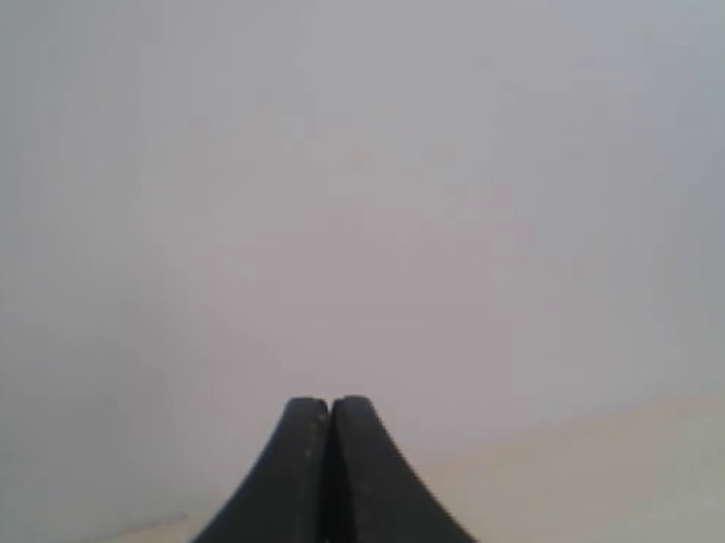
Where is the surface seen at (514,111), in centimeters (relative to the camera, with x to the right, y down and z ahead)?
(12.9, -13.6, 61.4)

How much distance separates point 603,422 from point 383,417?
0.200 m

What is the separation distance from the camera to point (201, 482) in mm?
707

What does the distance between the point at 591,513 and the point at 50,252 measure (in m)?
0.497

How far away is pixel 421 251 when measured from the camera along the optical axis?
649 mm

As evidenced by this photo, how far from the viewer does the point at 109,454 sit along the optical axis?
0.690m

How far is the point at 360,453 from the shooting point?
0.316 feet

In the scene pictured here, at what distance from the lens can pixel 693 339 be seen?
673 mm

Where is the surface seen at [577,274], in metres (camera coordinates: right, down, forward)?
(0.192, 0.002, 0.656)

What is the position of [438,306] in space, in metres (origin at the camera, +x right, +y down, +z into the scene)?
(0.070, 0.032, 0.662)

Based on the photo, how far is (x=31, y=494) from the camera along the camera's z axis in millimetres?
700

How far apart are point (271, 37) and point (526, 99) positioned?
0.220m

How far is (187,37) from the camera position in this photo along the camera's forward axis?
58.4 centimetres

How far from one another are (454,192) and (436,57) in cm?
11.7

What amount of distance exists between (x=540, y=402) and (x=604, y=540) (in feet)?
0.592

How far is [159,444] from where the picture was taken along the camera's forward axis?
69.1cm

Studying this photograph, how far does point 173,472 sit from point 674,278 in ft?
1.642

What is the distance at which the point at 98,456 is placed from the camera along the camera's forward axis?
69.0 cm
